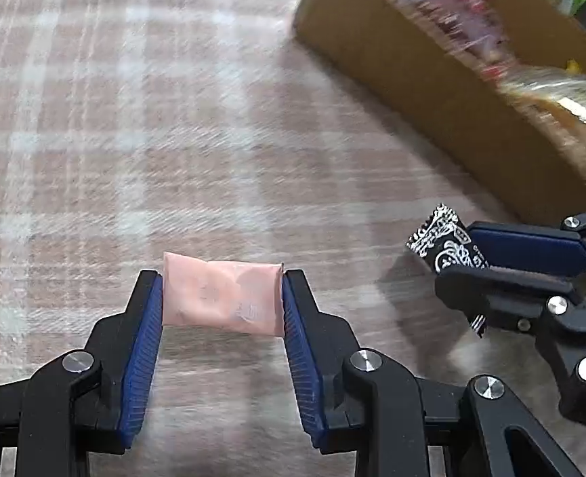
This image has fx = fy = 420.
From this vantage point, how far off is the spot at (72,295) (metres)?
0.141 metres.
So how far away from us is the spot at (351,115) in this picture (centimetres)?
21.5 centimetres.
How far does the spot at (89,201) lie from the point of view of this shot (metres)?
0.154 metres.
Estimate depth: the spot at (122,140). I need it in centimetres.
16.8 centimetres.
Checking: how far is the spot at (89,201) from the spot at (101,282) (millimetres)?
34 millimetres.
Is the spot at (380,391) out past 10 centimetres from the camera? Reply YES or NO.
NO.
